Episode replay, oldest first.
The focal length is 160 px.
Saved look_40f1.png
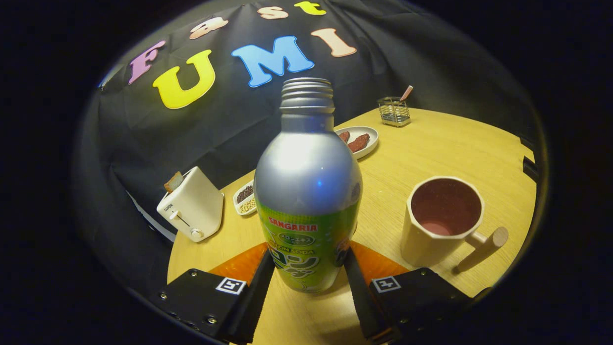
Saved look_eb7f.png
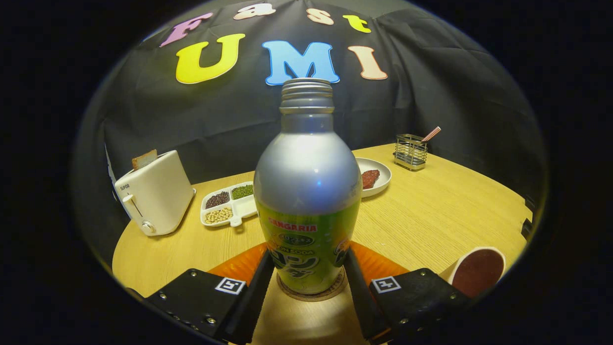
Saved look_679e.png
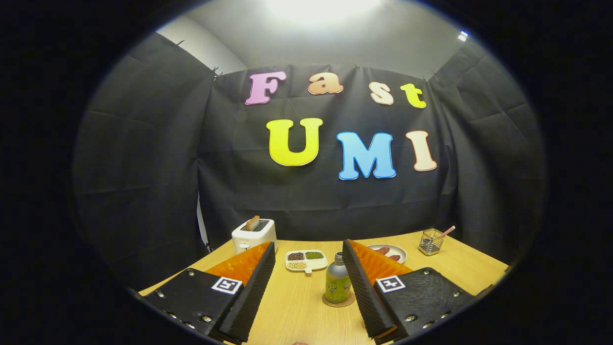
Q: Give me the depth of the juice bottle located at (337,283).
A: Roughly 0.257 metres.
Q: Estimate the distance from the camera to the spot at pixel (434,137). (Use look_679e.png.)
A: Looks like 0.804 metres.
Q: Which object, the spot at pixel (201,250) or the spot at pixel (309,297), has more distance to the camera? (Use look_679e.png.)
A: The more distant is the spot at pixel (201,250).
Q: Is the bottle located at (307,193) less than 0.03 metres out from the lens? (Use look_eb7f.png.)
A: no
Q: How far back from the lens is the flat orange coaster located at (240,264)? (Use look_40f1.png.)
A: It's 0.093 metres away.
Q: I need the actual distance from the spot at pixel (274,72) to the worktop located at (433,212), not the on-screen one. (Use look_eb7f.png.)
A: Roughly 0.686 metres in a straight line.
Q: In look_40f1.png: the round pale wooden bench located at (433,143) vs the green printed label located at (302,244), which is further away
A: The round pale wooden bench is deeper.
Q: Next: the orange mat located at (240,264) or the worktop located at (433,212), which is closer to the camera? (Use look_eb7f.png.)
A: Going with the orange mat.
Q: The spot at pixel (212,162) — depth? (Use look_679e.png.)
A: Roughly 0.831 metres.
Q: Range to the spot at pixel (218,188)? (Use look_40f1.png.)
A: The depth is 0.629 metres.
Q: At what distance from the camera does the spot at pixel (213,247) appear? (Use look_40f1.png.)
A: About 0.298 metres from the camera.
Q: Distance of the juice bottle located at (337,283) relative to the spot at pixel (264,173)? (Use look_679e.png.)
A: Approximately 0.681 metres.
